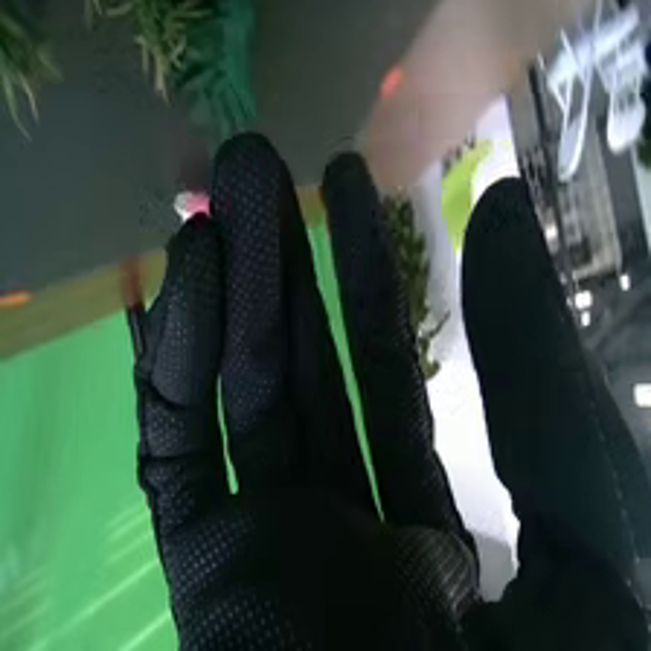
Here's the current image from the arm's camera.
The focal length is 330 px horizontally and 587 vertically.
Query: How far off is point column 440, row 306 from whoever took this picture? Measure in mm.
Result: 3086 millimetres
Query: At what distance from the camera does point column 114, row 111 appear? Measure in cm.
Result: 17.1 centimetres
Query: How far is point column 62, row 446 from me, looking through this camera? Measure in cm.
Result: 103.3 centimetres
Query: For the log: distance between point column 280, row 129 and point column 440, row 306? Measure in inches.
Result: 119.3 inches
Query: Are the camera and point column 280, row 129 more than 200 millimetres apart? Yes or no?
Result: Yes
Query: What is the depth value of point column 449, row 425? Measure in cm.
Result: 321.2 centimetres
